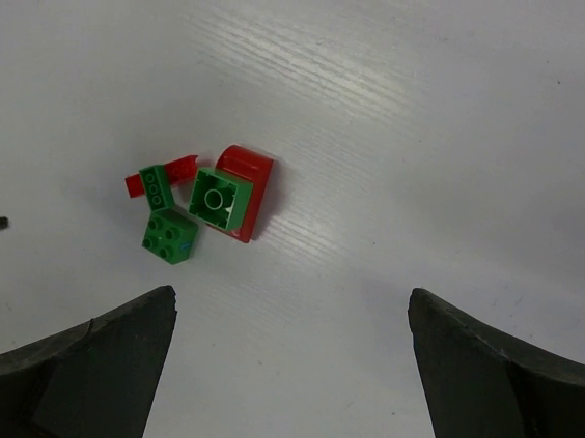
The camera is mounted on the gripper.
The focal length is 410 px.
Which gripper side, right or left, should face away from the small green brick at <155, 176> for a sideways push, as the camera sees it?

Right.

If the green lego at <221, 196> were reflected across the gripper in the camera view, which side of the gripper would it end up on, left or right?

Right.

